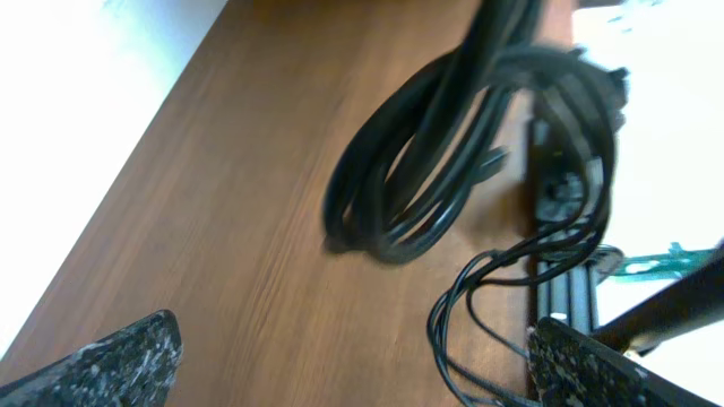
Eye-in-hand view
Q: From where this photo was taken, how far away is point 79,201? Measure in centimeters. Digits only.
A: 64.8
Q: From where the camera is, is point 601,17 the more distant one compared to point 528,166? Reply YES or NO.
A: YES
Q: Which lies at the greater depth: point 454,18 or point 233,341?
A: point 454,18
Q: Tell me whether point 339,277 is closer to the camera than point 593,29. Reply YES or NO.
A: YES
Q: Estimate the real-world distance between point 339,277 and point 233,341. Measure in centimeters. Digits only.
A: 16.4
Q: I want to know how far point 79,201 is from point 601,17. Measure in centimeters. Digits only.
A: 97.5
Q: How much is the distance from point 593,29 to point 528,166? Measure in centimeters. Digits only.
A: 31.3
